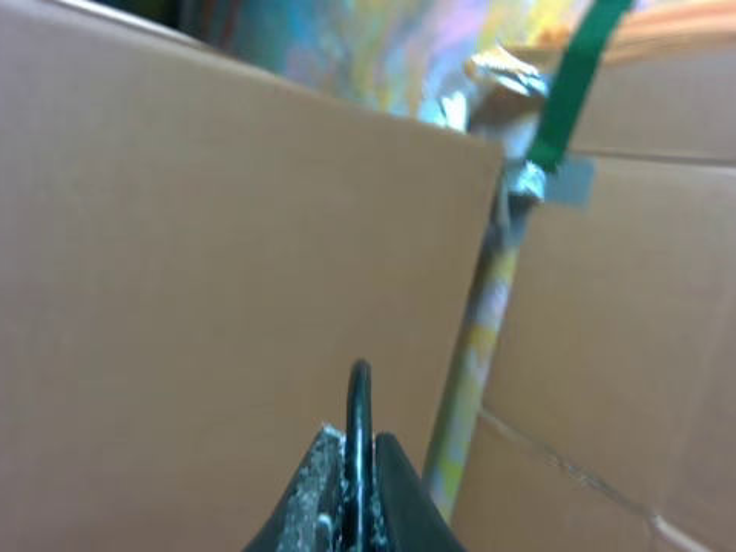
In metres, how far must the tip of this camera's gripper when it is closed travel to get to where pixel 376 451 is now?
0.014

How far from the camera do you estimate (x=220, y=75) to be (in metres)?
0.334

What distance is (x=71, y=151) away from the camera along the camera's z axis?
300 millimetres

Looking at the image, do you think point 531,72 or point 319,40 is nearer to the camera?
point 531,72

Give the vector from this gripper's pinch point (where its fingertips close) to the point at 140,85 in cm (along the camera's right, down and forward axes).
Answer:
(-14.3, -15.4, 21.5)

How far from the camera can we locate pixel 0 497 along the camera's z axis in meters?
0.338

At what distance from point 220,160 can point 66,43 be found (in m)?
0.110

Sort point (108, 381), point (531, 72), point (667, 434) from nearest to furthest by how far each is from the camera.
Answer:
point (108, 381) < point (667, 434) < point (531, 72)

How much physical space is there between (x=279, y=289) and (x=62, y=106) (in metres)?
0.196

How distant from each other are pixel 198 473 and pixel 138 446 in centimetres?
6.1

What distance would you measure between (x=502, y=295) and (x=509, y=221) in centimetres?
8.7

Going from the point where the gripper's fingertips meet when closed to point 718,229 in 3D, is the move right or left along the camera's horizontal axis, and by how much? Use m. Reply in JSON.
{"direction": "right", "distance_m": 0.289}

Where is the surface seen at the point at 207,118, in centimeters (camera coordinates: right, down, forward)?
(-10.9, -10.7, 33.8)

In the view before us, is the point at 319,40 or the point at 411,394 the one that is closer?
the point at 411,394

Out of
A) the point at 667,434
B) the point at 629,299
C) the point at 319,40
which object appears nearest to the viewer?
the point at 667,434

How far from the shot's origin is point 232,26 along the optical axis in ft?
4.949

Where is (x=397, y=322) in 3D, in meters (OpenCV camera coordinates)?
(0.030, 0.047, 0.499)

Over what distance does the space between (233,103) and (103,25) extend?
0.288ft

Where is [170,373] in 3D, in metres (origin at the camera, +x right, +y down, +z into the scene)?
(-0.151, 0.075, 0.380)

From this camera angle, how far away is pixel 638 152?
0.459 metres

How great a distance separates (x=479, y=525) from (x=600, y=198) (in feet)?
1.341

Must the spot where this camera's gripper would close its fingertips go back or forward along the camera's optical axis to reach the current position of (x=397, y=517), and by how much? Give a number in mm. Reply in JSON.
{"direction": "back", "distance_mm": 33}

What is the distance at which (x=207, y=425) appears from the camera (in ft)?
1.348

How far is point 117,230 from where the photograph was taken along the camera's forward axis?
0.327 m

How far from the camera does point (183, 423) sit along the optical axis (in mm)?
398

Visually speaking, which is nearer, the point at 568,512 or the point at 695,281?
the point at 695,281

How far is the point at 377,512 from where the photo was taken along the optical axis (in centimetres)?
7.0
